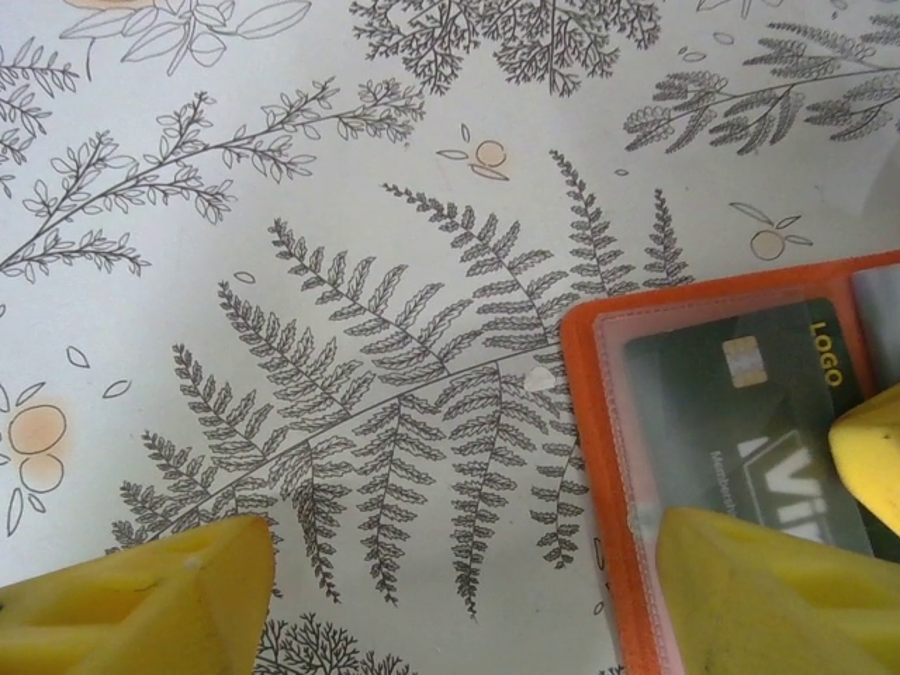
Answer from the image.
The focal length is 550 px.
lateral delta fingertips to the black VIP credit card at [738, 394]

right by 63 mm

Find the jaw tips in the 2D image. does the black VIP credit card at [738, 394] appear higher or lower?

higher

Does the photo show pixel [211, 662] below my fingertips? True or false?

true

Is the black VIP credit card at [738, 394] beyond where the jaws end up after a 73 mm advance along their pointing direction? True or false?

false

